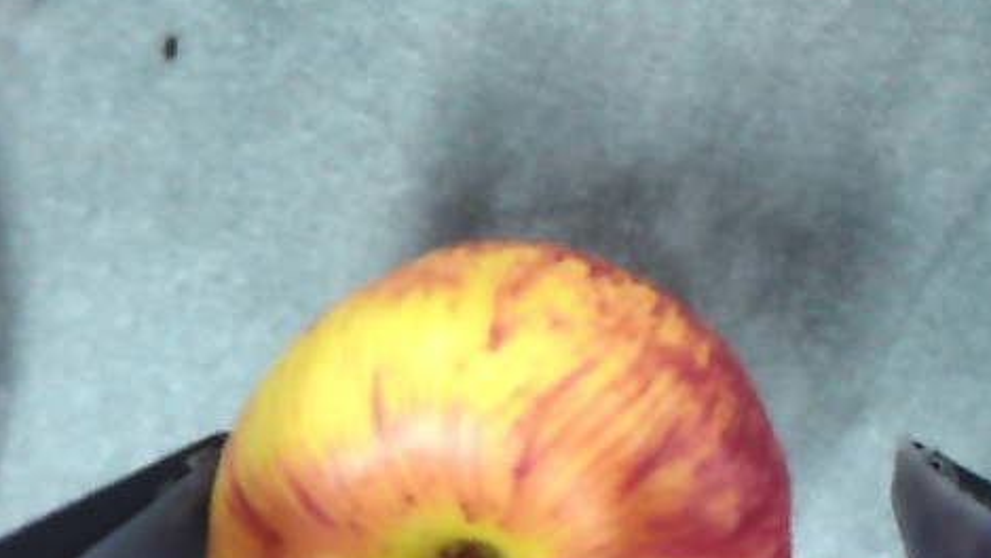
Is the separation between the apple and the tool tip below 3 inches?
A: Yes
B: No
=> A
